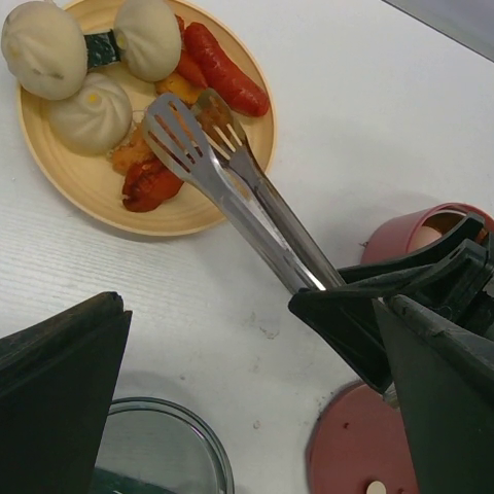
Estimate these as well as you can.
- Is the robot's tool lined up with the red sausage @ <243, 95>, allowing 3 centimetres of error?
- No.
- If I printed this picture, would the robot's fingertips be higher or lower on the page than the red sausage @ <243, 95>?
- Lower.
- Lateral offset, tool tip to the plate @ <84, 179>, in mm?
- 137 millimetres to the left.
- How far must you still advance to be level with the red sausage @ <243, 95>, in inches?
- 10.0 inches.
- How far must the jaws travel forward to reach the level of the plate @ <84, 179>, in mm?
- 174 millimetres.
